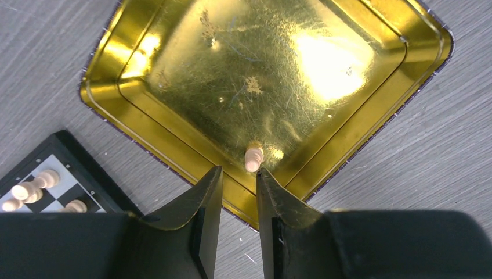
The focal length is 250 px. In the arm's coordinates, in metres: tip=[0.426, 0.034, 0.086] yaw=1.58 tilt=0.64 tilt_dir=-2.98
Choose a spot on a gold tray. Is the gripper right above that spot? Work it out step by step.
Gold tray: pixel (219, 75)
Where the gripper would land: (247, 145)
Offset right in the picture ~ -0.022 m
Offset up in the picture ~ 0.057 m
Picture right, in the arm's axes = (cos(yaw), sin(yaw)) = (cos(1.58), sin(1.58)) = (-0.009, 1.000)
Picture up, in the arm's axes = (-sin(yaw), cos(yaw)) = (-1.000, -0.009)
Move = offset right * picture right + offset up * picture up = -0.022 * (-0.009, 1.000) + 0.057 * (-1.000, -0.009) = (-0.057, -0.023) m
New position = tip + move = (0.426, 0.034) + (-0.057, -0.023) = (0.369, 0.011) m
Length of the move = sqrt((-0.057)**2 + (-0.023)**2) = 0.061 m
Lined up (within 0.02 m)? 0.061 >= 0.02, so no
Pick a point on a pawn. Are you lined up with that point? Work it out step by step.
Pawn: pixel (77, 203)
Where the gripper would land: (247, 145)
Offset right in the picture ~ -0.155 m
Offset up in the picture ~ -0.055 m
Picture right, in the arm's axes = (cos(yaw), sin(yaw)) = (cos(1.58), sin(1.58)) = (-0.009, 1.000)
Picture up, in the arm's axes = (-sin(yaw), cos(yaw)) = (-1.000, -0.009)
Move = offset right * picture right + offset up * picture up = -0.155 * (-0.009, 1.000) + (-0.055) * (-1.000, -0.009) = (0.056, -0.155) m
New position = tip + move = (0.426, 0.034) + (0.056, -0.155) = (0.482, -0.121) m
Length of the move = sqrt(0.056**2 + (-0.155)**2) = 0.165 m
Lined up (within 0.02 m)? 0.165 >= 0.02, so no
